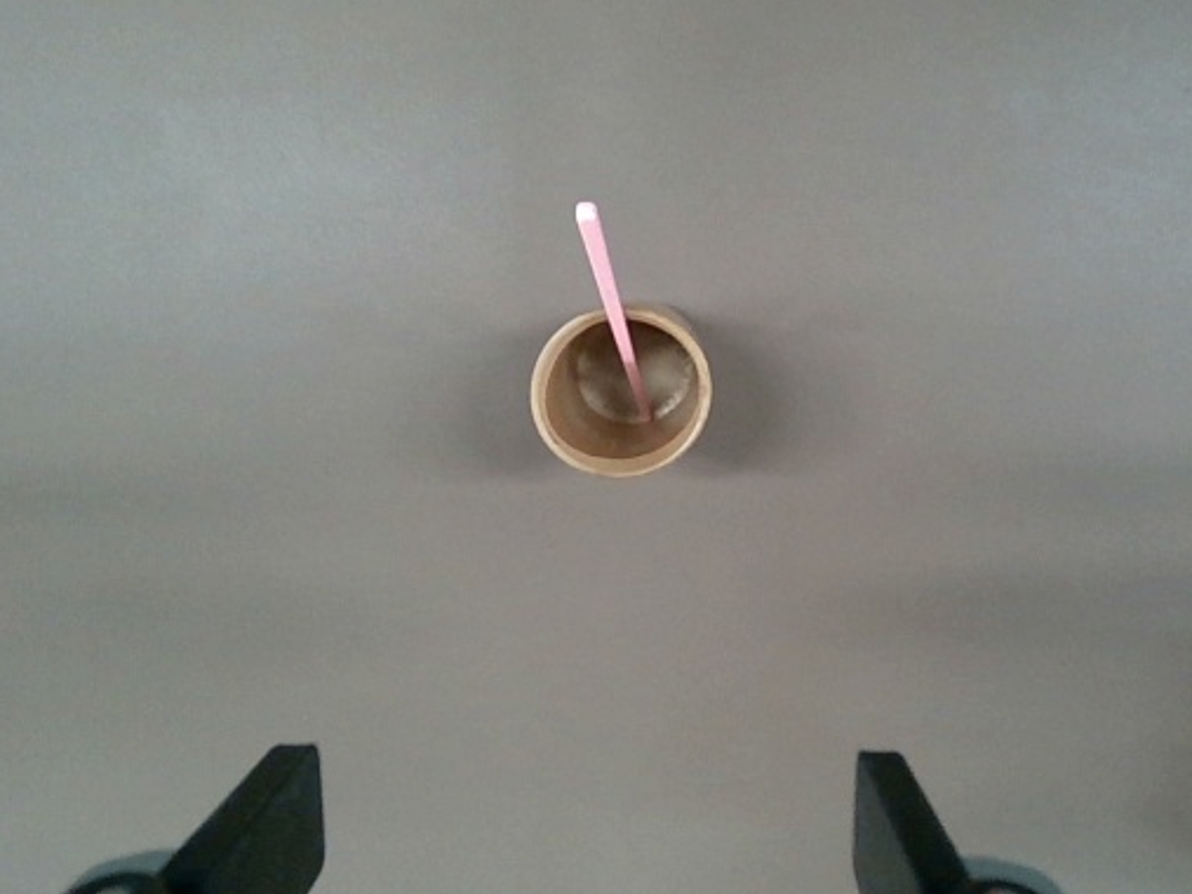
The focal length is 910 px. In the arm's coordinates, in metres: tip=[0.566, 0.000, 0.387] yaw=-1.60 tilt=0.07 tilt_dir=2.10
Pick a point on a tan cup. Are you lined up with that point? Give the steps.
Tan cup: pixel (586, 438)
Where the gripper would land: (670, 442)
Gap right in the image ≈ -0.039 m
Gap up in the image ≈ 0.017 m
Image right, in the arm's axes = (cos(yaw), sin(yaw)) = (cos(-1.60), sin(-1.60)) = (-0.029, -1.000)
Image up, in the arm's axes = (-sin(yaw), cos(yaw)) = (1.000, -0.029)
Move = gap right * image right + gap up * image up = -0.039 * (-0.029, -1.000) + 0.017 * (1.000, -0.029) = (0.018, 0.039) m
New position = tip + move = (0.566, 0.000) + (0.018, 0.039) = (0.584, 0.039) m
Length of the move = sqrt(0.018^2 + 0.039^2) = 0.043 m
Lined up (within 0.02 m)? 0.043 >= 0.02, so no
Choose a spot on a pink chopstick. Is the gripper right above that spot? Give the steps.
Pink chopstick: pixel (591, 227)
Where the gripper would land: (670, 442)
Gap right in the image ≈ -0.021 m
Gap up in the image ≈ 0.111 m
Image right, in the arm's axes = (cos(yaw), sin(yaw)) = (cos(-1.60), sin(-1.60)) = (-0.029, -1.000)
Image up, in the arm's axes = (-sin(yaw), cos(yaw)) = (1.000, -0.029)
Move = gap right * image right + gap up * image up = -0.021 * (-0.029, -1.000) + 0.111 * (1.000, -0.029) = (0.112, 0.018) m
New position = tip + move = (0.566, 0.000) + (0.112, 0.018) = (0.678, 0.018) m
Length of the move = sqrt(0.112^2 + 0.018^2) = 0.113 m
Lined up (within 0.02 m)? 0.113 >= 0.02, so no
